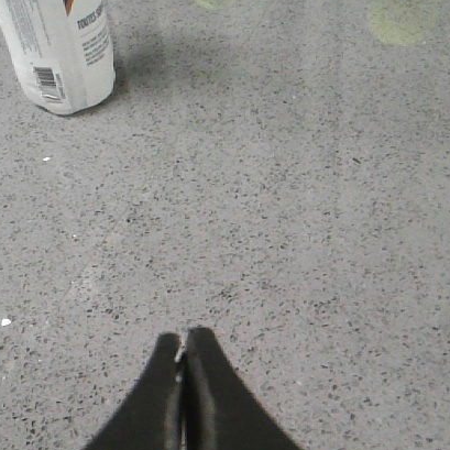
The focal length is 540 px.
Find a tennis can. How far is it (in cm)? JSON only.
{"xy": [56, 39], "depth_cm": 36.3}
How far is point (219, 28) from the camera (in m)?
0.482
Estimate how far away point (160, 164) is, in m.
0.366
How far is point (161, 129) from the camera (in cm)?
39.2
